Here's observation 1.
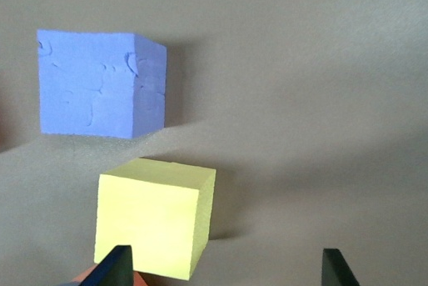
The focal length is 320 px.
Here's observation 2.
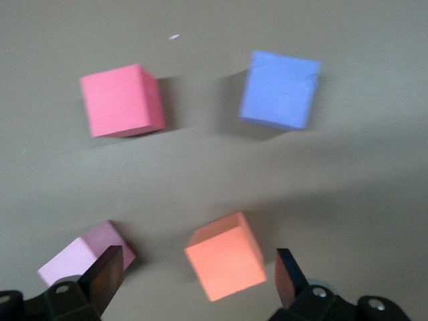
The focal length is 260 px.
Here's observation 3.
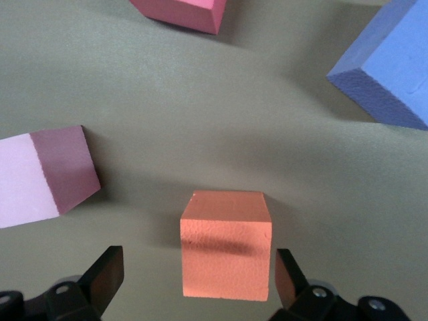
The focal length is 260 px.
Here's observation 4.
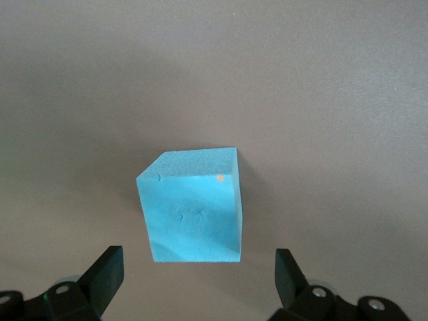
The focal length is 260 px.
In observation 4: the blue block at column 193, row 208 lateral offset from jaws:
Left: 0.3 cm
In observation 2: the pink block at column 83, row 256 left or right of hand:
Left
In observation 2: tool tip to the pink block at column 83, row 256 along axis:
9.7 cm
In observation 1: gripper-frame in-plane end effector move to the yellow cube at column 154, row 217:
Left: 4.8 cm and up: 1.2 cm
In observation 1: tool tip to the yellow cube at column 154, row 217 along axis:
3.7 cm
